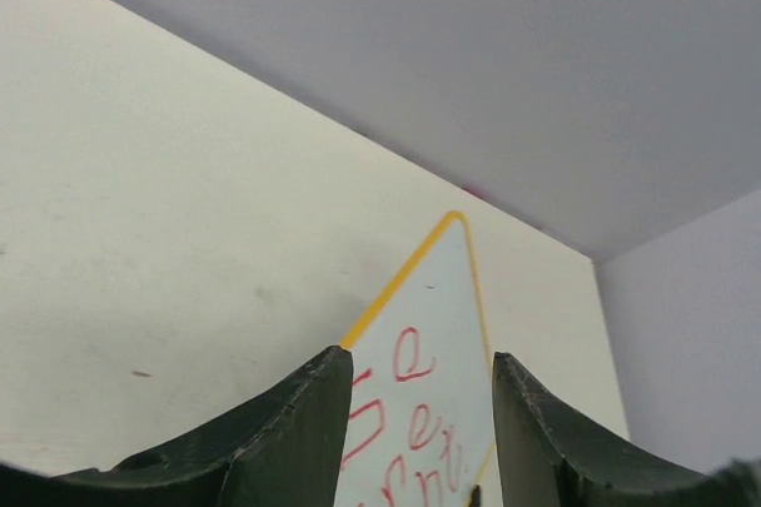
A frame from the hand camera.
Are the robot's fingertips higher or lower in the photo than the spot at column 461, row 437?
higher
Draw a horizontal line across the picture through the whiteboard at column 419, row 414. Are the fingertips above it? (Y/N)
Y
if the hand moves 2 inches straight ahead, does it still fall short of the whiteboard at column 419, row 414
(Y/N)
Y
